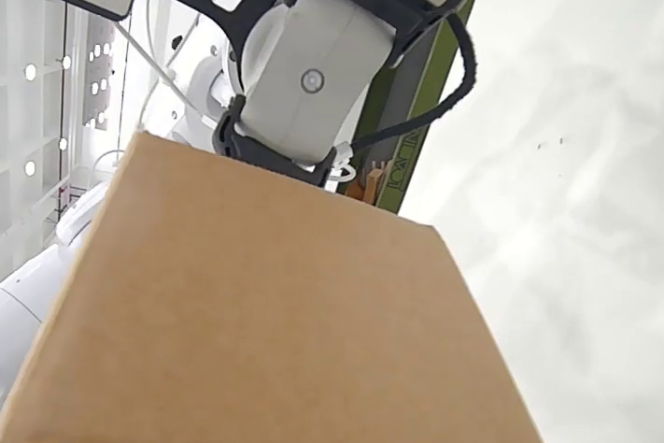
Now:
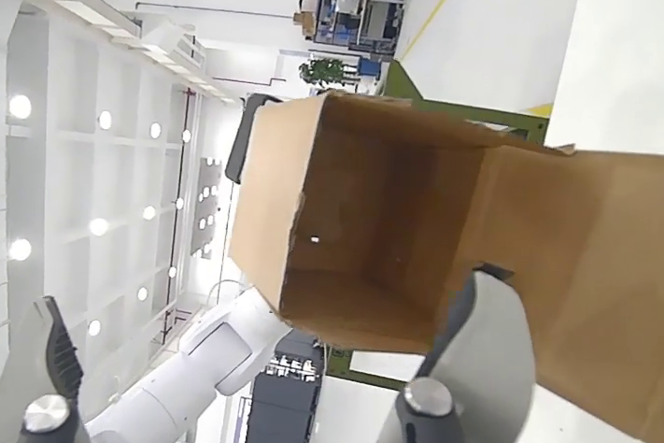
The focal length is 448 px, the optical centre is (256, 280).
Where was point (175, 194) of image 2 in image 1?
[60, 51]
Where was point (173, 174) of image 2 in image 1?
[56, 25]
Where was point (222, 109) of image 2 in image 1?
out of view
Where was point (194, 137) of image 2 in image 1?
out of view
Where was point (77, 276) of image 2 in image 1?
out of view
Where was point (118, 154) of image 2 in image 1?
out of view
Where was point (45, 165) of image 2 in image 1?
out of view
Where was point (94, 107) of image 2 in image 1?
out of view
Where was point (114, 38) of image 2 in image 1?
out of view
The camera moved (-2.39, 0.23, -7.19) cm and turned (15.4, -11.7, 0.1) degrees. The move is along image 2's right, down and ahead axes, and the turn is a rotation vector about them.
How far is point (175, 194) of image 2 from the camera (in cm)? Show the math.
Match in image 1: (60, 51)
Lens distortion: small
Without the rotation = (60, 51) rotated by (-15.4, 11.7, -0.1) degrees = (173, 197)
Disparity in y = 197 - 194 = 3 px, too small to triangulate
Estimated depth ≈ 686.5 cm
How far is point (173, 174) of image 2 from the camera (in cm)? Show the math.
Match in image 1: (56, 25)
Lens distortion: small
Without the rotation = (56, 25) rotated by (-15.4, 11.7, -0.1) degrees = (172, 177)
Disparity in y = 177 - 174 = 3 px, too small to triangulate
Estimated depth ≈ 676.5 cm
